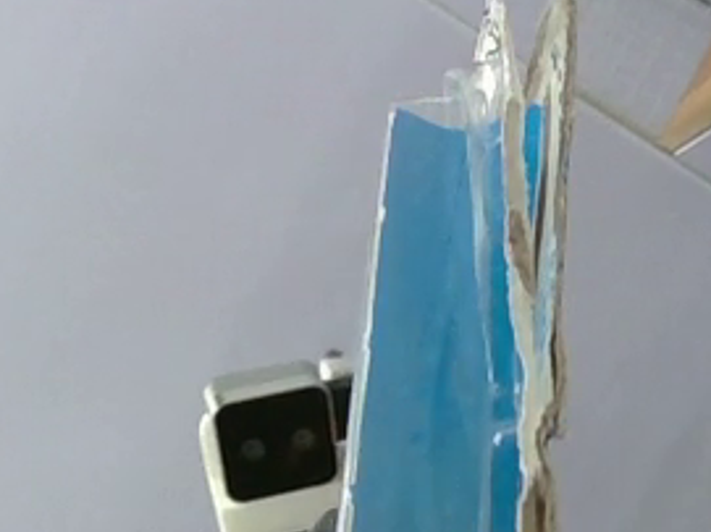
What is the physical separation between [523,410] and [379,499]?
15mm

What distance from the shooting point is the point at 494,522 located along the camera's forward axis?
0.08 meters

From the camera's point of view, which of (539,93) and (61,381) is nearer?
(539,93)

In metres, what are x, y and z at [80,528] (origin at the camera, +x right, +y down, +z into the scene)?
(-0.216, 0.207, 0.809)

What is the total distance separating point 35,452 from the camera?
81.3 centimetres

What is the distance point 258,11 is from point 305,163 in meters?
0.12

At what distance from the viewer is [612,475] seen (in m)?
0.83

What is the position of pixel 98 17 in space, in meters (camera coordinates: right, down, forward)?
(-0.197, -0.191, 0.840)

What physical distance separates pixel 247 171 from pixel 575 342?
0.30 meters

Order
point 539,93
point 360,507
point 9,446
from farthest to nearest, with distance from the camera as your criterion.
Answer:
point 9,446
point 539,93
point 360,507

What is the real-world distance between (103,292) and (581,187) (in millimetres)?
392

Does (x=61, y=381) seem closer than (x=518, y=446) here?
No

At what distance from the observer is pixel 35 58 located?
32.92 inches

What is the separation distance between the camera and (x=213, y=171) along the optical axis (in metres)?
0.83

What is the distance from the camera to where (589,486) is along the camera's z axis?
2.706 ft

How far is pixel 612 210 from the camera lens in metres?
0.84

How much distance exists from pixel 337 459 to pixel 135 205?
50.3cm

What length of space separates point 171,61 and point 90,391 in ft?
0.87

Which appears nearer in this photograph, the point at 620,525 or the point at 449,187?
the point at 449,187

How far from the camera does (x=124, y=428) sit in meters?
0.82

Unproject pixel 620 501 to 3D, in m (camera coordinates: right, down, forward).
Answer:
(0.221, 0.196, 0.825)

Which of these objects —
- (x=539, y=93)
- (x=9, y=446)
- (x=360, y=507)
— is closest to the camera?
(x=360, y=507)

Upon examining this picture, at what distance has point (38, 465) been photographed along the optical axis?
0.81 meters
